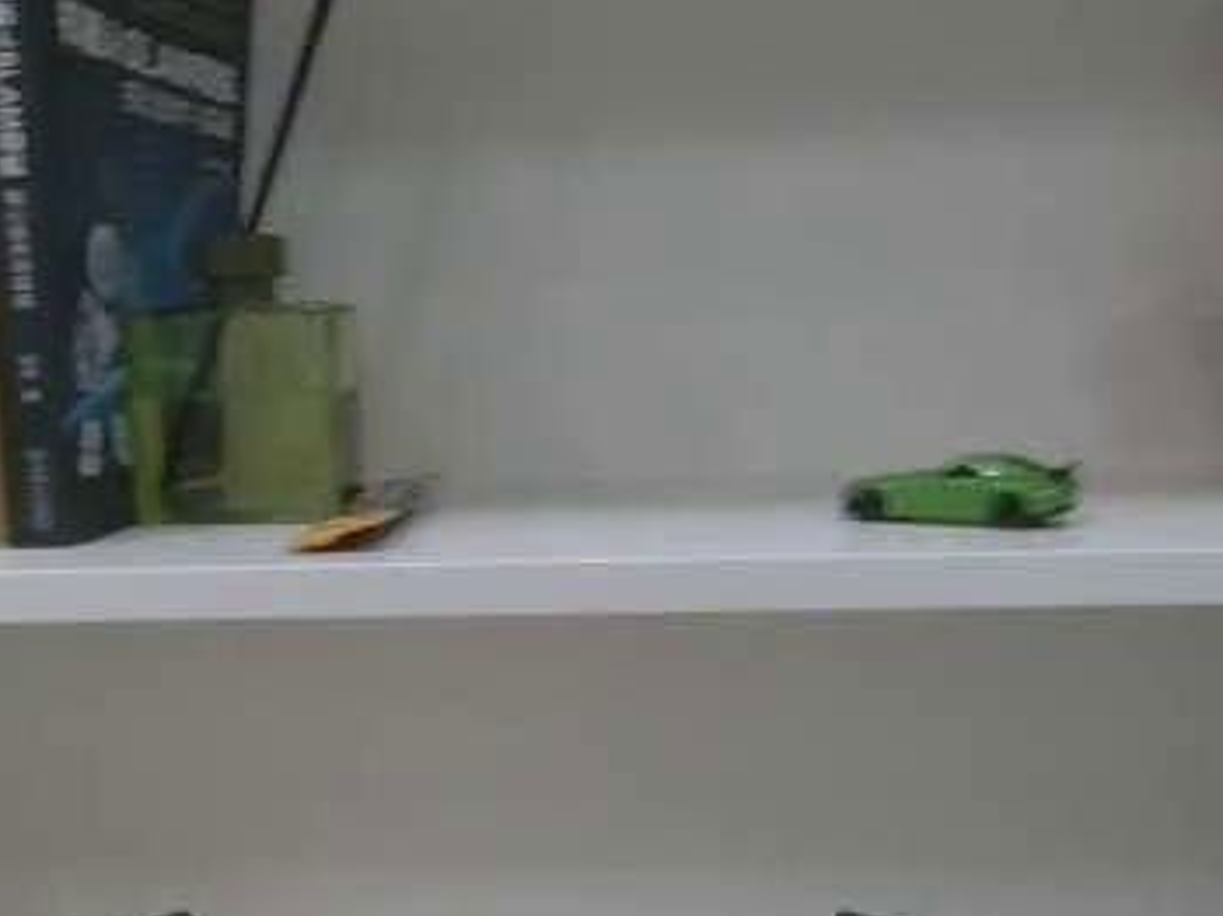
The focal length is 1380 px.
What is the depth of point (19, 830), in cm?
74.7
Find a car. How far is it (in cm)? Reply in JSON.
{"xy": [959, 491], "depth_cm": 48.9}
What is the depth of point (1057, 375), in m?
0.650
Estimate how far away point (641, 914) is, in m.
0.724
